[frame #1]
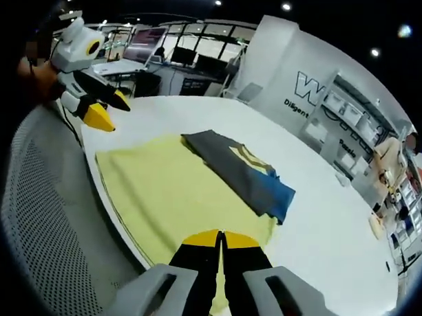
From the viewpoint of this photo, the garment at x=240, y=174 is 360 mm away.
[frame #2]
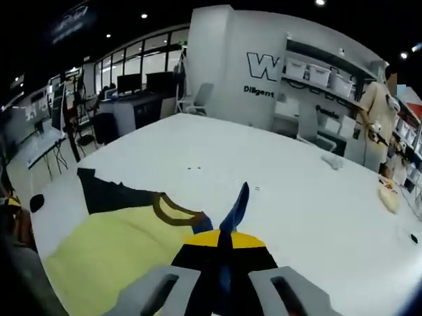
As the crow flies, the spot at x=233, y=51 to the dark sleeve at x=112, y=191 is 2645 mm.
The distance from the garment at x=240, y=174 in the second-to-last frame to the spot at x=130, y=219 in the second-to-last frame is 270 mm.
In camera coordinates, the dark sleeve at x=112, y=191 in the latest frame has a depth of 348 mm.
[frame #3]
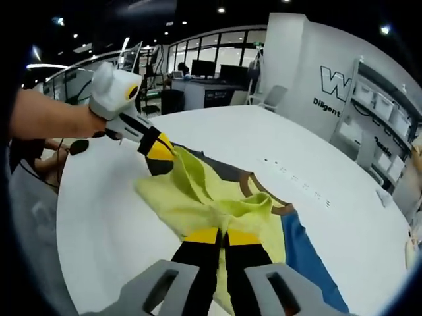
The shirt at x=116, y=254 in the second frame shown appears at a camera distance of 205 mm.
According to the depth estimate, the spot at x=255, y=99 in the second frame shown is 2291 mm from the camera.
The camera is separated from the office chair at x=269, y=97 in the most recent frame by 1947 mm.
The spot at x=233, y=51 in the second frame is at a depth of 2028 mm.
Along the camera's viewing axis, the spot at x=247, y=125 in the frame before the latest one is 2554 mm out.
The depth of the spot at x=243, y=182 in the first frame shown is 338 mm.
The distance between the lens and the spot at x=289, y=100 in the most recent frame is 2103 mm.
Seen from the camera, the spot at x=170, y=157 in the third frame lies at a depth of 230 mm.
